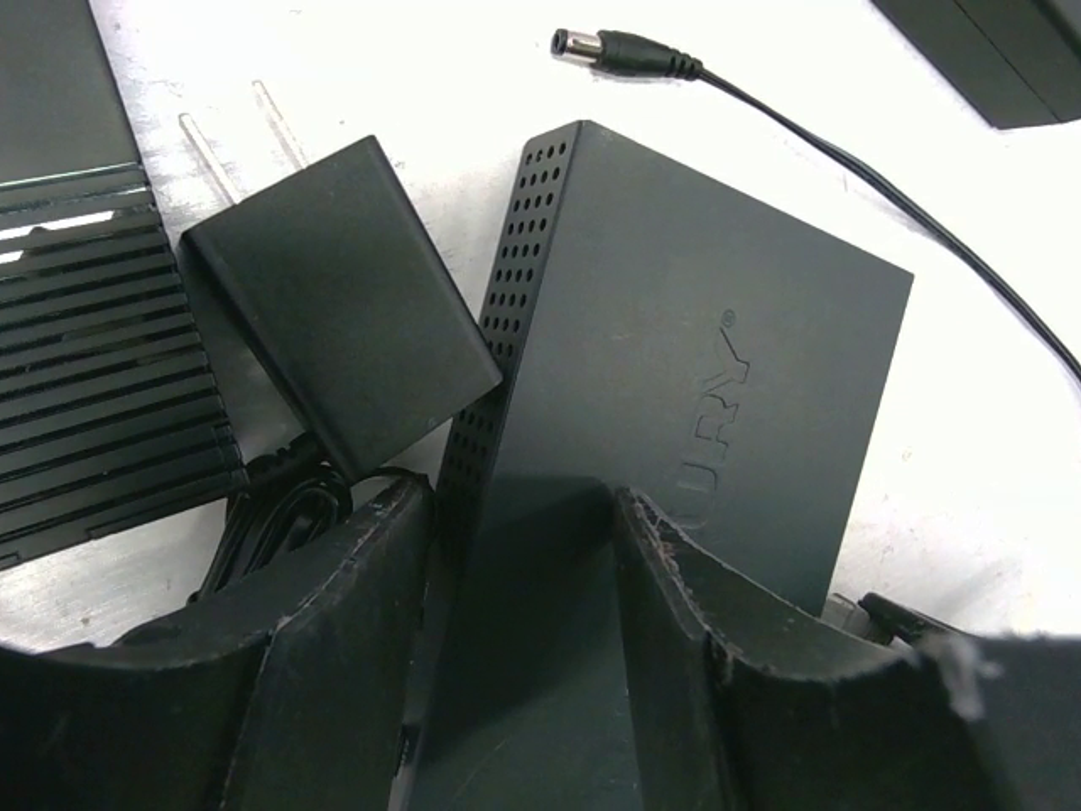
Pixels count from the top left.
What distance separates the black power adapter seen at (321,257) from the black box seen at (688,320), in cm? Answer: approximately 7.4 centimeters
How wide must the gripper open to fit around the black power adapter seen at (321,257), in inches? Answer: approximately 1.4 inches
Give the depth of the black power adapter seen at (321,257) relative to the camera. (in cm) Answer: approximately 12.0 centimeters
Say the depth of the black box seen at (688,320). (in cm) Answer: approximately 15.2 centimeters
